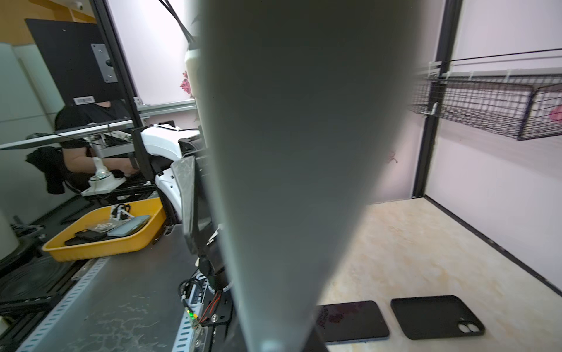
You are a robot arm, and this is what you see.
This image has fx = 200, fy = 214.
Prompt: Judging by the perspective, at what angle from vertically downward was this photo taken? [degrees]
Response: 65 deg

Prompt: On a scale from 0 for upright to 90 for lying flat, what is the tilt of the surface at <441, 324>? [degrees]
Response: 89 deg

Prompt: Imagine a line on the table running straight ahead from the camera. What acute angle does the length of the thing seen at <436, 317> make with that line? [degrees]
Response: 89 deg

